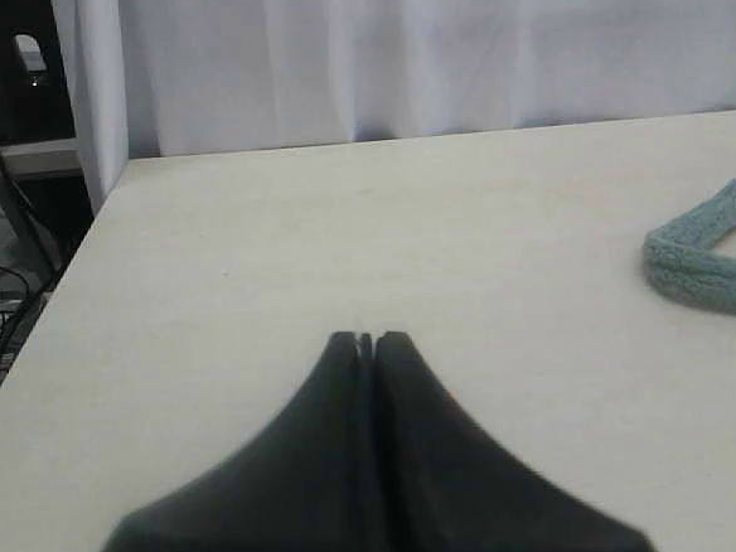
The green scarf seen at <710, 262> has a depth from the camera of 43.6 cm.
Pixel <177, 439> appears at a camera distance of 36.4 cm.
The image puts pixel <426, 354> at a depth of 40.4 cm.
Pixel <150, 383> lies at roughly 40.1 cm from the camera.
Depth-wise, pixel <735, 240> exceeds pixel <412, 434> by 40.6 cm.
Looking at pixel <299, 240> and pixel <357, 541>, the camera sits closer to pixel <357, 541>.
